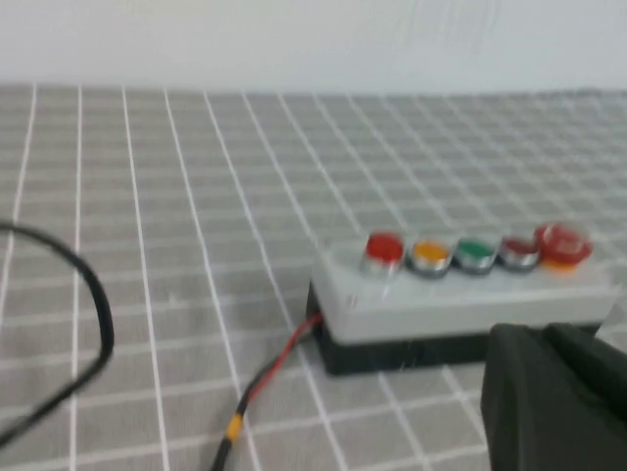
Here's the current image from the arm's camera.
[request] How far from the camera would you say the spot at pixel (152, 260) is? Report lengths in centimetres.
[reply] 47.6 centimetres
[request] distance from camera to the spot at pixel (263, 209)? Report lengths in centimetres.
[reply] 55.7 centimetres
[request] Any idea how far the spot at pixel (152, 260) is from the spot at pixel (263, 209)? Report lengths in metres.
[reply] 0.124 metres
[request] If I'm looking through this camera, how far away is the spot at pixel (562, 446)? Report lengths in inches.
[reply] 3.0 inches
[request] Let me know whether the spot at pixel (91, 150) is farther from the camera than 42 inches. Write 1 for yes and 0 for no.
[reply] 0
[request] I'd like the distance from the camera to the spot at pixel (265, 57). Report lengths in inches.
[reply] 30.2 inches
